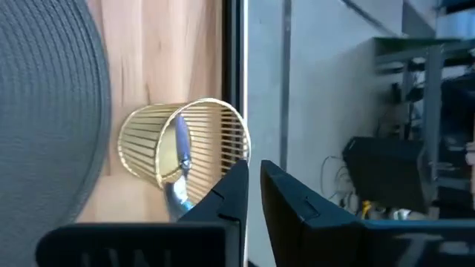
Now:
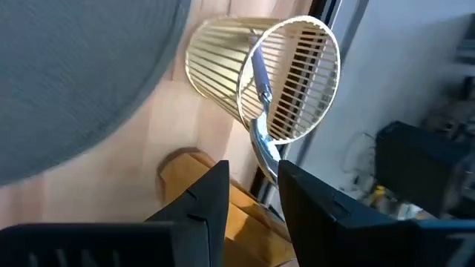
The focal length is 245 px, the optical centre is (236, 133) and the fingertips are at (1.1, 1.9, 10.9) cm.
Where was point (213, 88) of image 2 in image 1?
[143, 169]
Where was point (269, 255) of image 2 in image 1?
out of view
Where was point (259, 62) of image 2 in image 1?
[180, 136]
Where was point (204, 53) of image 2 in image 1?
[134, 139]
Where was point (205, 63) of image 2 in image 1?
[136, 148]
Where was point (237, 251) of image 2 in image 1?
out of view
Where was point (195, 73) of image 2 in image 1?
[130, 158]
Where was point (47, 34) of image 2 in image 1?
out of view
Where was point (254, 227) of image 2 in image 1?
out of view
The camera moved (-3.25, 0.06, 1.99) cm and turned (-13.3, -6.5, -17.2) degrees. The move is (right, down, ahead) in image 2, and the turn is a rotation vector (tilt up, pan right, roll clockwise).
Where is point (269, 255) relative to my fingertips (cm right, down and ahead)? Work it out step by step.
Match in image 1: out of view, so can't triangulate
Estimated depth ≈ 14.5 cm
Right of the camera = (x - centre x) × depth / focal length = (269 - 236) × 14.5 / 245 = 2.0 cm
Down from the camera = (y - centre y) × depth / focal length = (255 - 133) × 14.5 / 245 = 7.2 cm
Offset = (right, down, depth) - fingertips = (2.0, 7.2, 14.5) - (1.1, 1.9, 10.9) = (0.9, 5.3, 3.6) cm
Would the fingertips close on that exact spot? no
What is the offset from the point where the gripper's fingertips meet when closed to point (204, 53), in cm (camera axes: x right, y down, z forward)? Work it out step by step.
Match in image 1: (134, 139)
Lens distortion: small
With the camera's turn undone = (134, 139) rotated by (13.3, 6.5, 17.2) degrees = (173, 57)
Disparity in x = 173 - 204 = -31 px
Pixels from centre = 173 - 236 = -63 px
Depth = (focal length × move right - pixels from centre × move ahead) / disparity = (245 × (-3.25) - (-63) × 1.99) / (-31) = (-796.25 - (-125.37)) / (-31) = -670.88 / (-31) = 21.6 cm
Right of the camera = (x - centre x) × depth / focal length = (204 - 236) × 21.6 / 245 = -2.8 cm
Down from the camera = (y - centre y) × depth / focal length = (53 - 133) × 21.6 / 245 = -7.1 cm
Offset = (right, down, depth) - fingertips = (-2.8, -7.1, 21.6) - (1.1, 1.9, 10.9) = (-3.9, -9.0, 10.7) cm
Would the fingertips close on that exact spot? no
